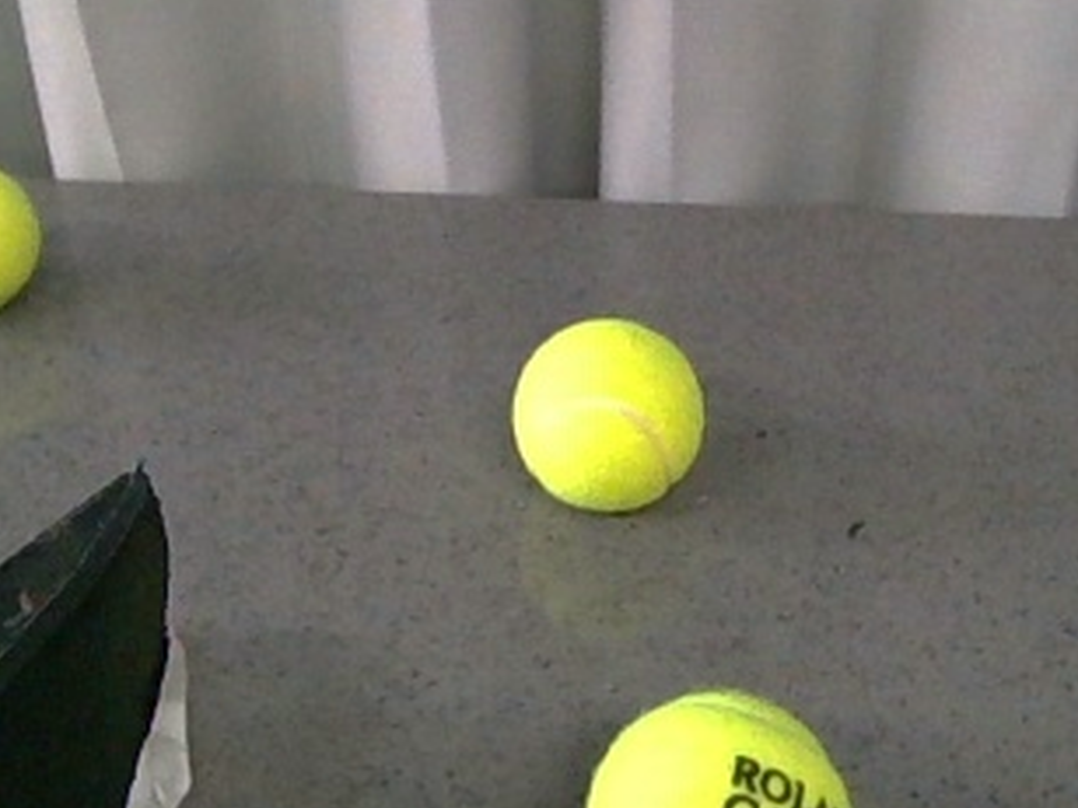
Any idea how wide the tennis ball located at <603, 393> is?
Approximately 6.6cm.
